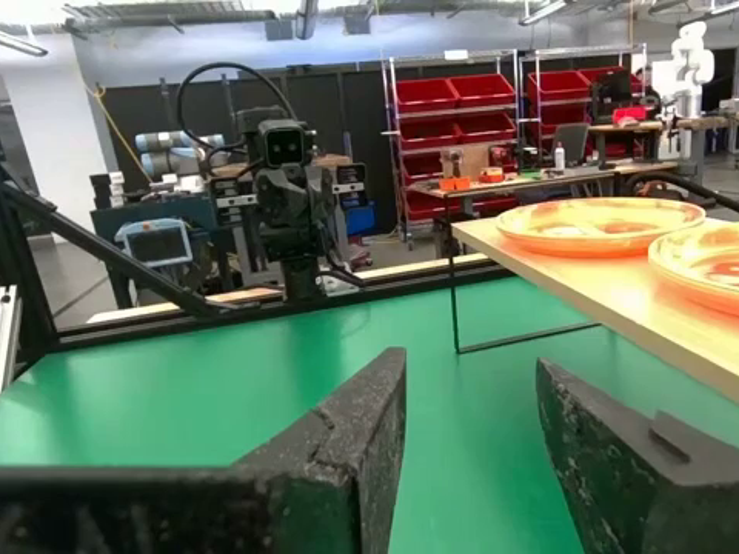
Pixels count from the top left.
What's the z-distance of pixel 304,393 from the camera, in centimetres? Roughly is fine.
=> 50 centimetres
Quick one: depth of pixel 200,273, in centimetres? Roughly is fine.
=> 279 centimetres
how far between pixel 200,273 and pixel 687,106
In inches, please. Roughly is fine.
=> 121 inches
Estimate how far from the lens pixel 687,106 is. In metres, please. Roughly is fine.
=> 2.91 metres
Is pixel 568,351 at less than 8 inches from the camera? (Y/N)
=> N
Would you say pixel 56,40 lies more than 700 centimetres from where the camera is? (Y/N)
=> N
